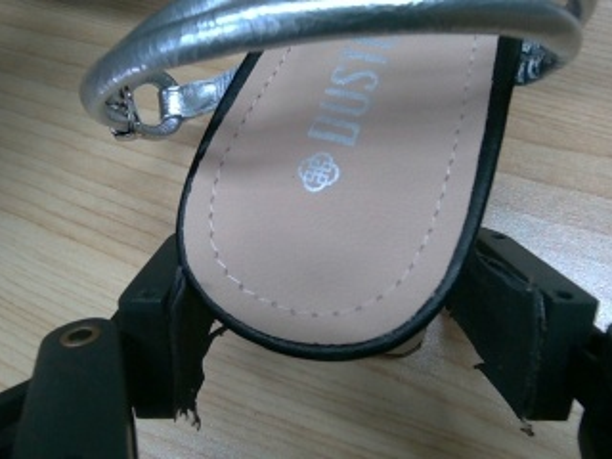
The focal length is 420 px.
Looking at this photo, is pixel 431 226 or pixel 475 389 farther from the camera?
pixel 475 389

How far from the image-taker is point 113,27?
16.5 cm

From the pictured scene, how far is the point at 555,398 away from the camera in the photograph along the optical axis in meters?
0.069

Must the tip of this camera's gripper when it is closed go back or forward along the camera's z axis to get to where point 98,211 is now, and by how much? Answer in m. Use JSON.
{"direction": "forward", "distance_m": 0.028}

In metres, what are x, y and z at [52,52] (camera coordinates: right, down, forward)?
(-0.104, -0.073, 0.167)

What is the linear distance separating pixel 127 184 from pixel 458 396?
121mm

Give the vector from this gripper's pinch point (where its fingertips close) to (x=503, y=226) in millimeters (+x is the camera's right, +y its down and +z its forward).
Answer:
(48, -7, 3)

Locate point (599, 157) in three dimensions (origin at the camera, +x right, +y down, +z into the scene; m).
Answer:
(0.082, -0.020, 0.116)

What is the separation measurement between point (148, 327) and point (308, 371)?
0.192ft

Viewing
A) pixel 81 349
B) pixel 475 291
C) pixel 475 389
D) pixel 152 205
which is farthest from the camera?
pixel 152 205

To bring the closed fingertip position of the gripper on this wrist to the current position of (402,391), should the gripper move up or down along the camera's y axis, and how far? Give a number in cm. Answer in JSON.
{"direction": "down", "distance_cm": 3.5}

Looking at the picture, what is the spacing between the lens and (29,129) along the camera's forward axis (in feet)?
0.516

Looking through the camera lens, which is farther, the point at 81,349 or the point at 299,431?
the point at 299,431

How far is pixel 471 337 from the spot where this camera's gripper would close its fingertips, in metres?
0.040

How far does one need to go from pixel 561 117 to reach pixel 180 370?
122 millimetres

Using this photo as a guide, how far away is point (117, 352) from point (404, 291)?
0.143 feet

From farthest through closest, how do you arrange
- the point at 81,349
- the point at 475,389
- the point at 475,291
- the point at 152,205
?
the point at 152,205 > the point at 475,389 > the point at 475,291 > the point at 81,349

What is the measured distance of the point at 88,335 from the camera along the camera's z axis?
6.5 cm

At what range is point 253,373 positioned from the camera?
0.380ft

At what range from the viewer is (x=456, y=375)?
107mm

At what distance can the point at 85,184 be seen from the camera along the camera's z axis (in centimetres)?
14.5

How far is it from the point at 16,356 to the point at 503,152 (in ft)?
0.535

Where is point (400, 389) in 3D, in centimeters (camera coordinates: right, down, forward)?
(2.4, 4.1, 10.8)

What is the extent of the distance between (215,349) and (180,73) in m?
0.099

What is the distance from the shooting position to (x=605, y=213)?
11.2 cm

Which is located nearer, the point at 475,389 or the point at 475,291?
the point at 475,291

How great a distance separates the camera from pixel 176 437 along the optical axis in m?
0.114
